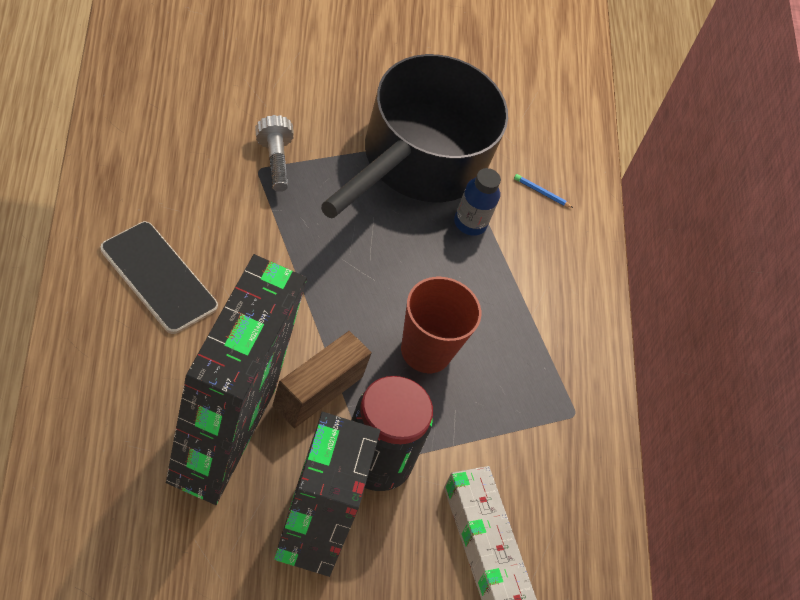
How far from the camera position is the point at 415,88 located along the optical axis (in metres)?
2.048

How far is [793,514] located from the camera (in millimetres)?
1913

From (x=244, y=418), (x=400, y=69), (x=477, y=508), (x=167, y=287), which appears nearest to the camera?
(x=244, y=418)

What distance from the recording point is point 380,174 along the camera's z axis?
1.865 m

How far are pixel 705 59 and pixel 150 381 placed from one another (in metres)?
1.141

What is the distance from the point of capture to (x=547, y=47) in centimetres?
219.0

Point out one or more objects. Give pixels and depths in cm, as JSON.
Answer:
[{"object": "block", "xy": [321, 379], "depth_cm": 174.2}, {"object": "pot", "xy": [433, 122], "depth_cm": 206.2}]

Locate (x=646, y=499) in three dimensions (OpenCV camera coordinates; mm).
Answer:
(389, 315, 2454)

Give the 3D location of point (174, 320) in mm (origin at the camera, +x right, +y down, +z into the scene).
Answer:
(-262, 24, 1803)

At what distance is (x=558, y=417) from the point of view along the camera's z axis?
185.0cm

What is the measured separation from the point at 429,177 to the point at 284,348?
14.62 inches

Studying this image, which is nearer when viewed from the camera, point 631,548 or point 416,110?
point 631,548

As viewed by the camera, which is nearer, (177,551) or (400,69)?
(177,551)

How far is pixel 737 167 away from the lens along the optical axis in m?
2.260

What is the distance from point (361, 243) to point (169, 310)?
26.5cm

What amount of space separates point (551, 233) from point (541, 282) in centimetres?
8.1

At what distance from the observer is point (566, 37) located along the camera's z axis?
2.209 m

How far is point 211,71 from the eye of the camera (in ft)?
6.679
